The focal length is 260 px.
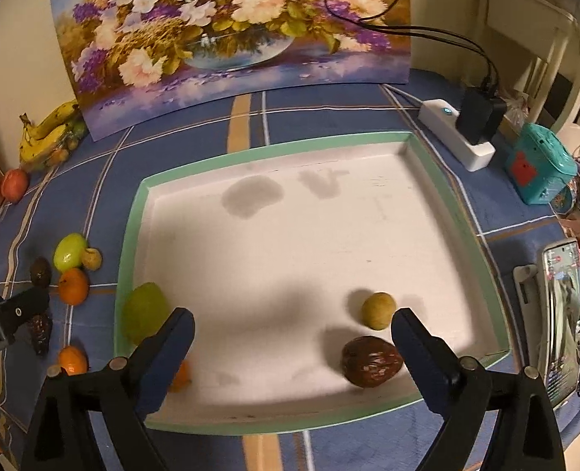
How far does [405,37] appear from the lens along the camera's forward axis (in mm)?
285

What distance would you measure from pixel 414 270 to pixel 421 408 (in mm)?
112

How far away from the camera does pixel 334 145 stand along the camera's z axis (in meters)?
0.238

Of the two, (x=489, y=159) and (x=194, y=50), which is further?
(x=194, y=50)

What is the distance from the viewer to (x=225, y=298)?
19.1 centimetres

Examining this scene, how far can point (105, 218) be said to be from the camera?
24.7cm

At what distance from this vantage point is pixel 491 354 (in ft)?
0.451

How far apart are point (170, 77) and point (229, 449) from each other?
1.518ft

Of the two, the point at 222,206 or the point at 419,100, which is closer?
the point at 222,206

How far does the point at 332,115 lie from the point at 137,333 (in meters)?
0.319

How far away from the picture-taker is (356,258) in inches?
7.81

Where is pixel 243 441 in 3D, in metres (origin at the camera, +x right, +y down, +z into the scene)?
(-0.033, 0.146, 0.135)

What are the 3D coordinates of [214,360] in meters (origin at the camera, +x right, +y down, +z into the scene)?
(-0.056, 0.092, 0.166)

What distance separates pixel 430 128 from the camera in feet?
0.936

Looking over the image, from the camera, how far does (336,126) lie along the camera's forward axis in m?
0.289

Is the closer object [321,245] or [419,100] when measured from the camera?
[321,245]

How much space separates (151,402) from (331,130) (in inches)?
11.92

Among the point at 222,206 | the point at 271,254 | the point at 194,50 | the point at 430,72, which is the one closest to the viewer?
the point at 271,254

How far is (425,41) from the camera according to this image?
345 mm

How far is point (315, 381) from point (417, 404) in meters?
0.080

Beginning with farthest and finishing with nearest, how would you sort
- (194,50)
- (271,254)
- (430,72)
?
(430,72) > (194,50) > (271,254)

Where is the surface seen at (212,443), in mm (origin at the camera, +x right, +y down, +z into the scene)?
(-57, 152, 134)

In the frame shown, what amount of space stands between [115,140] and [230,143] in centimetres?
24.3
